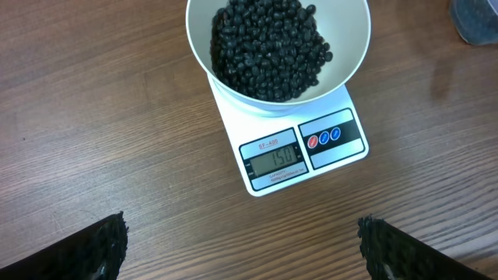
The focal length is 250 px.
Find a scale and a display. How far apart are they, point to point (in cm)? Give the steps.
Scale: pixel (292, 144), depth ≈ 29.1 cm
Display: pixel (281, 158), depth ≈ 28.9 cm
Difference across the image ≈ 2.1 cm
Depth difference = 29.1 − 28.9 = 0.2 cm
Total distance = √(difference across the image² + depth difference²) = √(2.1² + 0.2²) = 2.1 cm
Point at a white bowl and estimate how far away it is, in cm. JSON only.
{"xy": [343, 15], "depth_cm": 26.0}
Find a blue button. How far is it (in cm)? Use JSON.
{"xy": [336, 131], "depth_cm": 29.5}
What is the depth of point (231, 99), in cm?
28.8
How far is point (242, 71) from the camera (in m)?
0.262
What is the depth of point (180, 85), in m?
0.322
